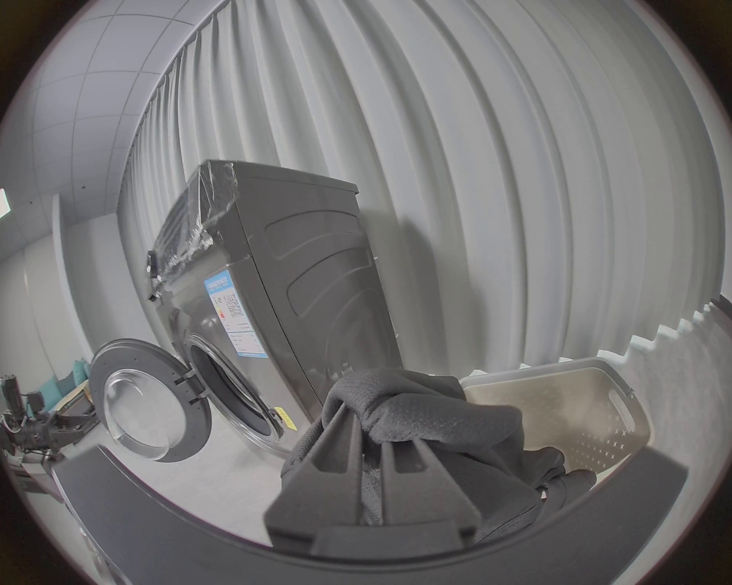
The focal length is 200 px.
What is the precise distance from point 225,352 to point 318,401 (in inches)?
6.29

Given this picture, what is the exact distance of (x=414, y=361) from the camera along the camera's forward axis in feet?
2.582

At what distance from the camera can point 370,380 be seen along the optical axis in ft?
0.278

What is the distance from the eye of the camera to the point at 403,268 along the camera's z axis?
709 mm

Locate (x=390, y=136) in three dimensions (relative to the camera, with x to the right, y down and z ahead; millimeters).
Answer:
(76, -497, 532)

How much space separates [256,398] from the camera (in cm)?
29.8

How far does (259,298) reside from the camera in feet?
0.682

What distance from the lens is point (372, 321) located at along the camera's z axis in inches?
18.51

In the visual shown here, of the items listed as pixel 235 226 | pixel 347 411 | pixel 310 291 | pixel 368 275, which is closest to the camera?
pixel 347 411

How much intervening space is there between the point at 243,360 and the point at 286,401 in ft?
0.270

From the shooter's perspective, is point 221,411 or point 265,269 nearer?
point 265,269

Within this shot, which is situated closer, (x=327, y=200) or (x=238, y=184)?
(x=238, y=184)

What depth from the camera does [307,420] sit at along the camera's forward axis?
0.240 m

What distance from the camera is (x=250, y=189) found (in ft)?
0.677

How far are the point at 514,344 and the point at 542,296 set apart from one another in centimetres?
20.0

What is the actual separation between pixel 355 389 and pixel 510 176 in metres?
0.708

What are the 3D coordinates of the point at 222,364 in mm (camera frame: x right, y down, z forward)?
(-262, 132, 298)
